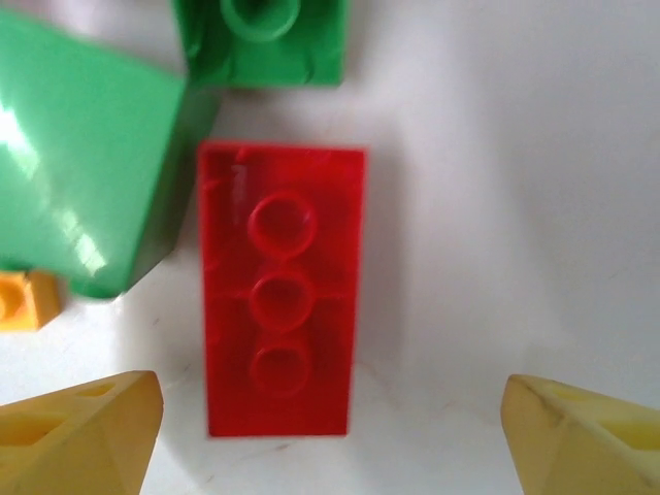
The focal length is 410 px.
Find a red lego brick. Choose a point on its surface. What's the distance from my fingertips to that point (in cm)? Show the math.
Where the fingertips would meet: pixel (333, 392), depth ~ 9.4 cm
Red lego brick: pixel (281, 208), depth ~ 8.0 cm
Forward = object depth - fingertip depth = 8.0 - 9.4 = -1.4 cm
Right of the fingertips ~ -1.1 cm
Down from the fingertips ~ -4.1 cm
Distance = sqrt(forward**2 + right**2 + down**2) = sqrt((-1.4)**2 + (-1.1)**2 + (-4.1)**2) = 4.5 cm
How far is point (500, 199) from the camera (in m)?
0.10
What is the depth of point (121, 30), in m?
0.09
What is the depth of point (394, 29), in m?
0.09
